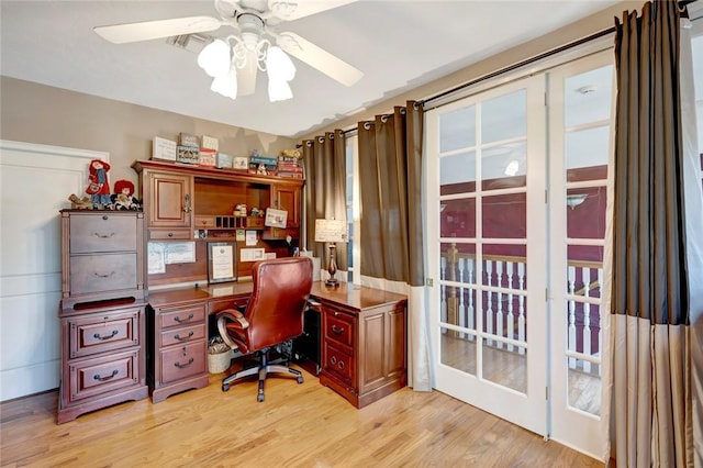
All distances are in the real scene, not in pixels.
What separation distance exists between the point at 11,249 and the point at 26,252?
0.09 meters

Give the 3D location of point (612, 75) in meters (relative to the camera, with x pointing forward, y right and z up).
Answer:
(1.78, 1.44, 0.88)

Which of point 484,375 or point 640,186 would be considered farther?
point 484,375

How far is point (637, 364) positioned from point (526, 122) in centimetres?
148

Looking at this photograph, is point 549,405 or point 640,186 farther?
point 549,405

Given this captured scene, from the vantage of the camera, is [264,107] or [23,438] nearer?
[23,438]

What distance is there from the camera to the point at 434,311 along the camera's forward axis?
266 centimetres

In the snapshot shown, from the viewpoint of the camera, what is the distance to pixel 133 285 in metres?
2.60

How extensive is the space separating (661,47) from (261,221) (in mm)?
3299

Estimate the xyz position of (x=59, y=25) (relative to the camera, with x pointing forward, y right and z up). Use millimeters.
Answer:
(1893, -1713, 1223)

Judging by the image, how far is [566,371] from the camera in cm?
197

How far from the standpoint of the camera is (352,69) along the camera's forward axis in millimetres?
1613

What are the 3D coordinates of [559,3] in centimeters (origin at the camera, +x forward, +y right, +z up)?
(172, 111, 123)

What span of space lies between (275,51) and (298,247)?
8.44 ft

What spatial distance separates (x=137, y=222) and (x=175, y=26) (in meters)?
1.77

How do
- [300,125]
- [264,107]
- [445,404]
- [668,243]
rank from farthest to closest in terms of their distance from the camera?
[300,125], [264,107], [445,404], [668,243]

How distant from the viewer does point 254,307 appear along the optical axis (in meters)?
2.46

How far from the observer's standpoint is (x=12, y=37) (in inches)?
79.3

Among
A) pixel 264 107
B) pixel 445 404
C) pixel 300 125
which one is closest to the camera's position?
pixel 445 404

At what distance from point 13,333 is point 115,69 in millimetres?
2238

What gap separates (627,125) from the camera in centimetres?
160

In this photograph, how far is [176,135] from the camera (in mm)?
3186

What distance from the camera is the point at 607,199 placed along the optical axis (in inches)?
67.4
